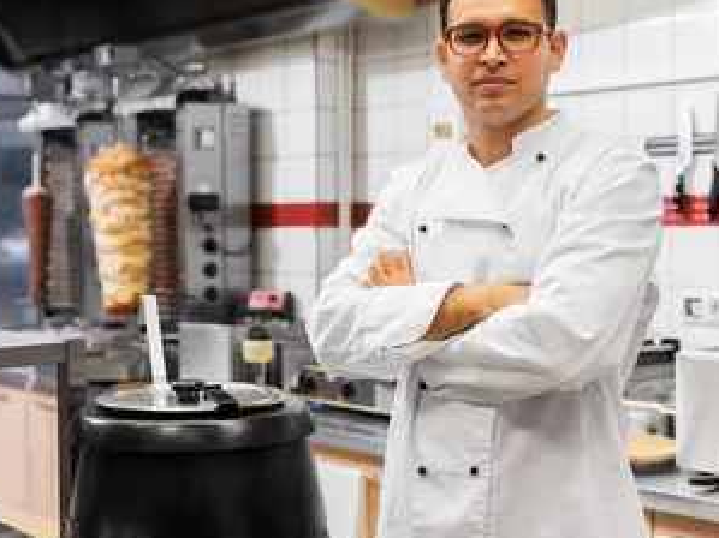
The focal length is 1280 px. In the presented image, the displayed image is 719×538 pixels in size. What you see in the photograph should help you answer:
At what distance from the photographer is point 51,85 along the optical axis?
580cm

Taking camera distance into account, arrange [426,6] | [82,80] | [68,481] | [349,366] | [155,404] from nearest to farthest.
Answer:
[155,404] < [68,481] < [349,366] < [426,6] < [82,80]

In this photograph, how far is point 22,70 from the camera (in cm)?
596

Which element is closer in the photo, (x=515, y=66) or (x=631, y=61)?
(x=515, y=66)

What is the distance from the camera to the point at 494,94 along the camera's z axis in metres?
2.05

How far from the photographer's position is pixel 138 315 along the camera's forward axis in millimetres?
4861

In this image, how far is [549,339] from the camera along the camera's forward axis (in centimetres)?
192

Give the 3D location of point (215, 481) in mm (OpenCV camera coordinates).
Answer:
(-158, 232, 1395)

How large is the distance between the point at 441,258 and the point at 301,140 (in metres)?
2.64

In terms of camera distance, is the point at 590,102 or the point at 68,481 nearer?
the point at 68,481

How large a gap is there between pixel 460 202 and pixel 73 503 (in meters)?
0.90

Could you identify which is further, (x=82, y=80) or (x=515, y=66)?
(x=82, y=80)

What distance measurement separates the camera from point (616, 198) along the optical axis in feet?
6.66

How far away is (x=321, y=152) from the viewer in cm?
468

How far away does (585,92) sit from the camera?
387cm

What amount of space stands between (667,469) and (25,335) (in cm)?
179

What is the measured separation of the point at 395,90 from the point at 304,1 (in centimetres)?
45

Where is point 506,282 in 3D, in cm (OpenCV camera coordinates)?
(24, 2, 212)

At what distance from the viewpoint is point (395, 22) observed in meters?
4.54

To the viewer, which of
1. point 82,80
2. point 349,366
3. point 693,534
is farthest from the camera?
point 82,80

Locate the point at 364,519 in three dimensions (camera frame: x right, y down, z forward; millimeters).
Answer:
(12, 719, 3693)

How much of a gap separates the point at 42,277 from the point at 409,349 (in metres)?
3.64

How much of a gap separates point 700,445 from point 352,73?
2240mm
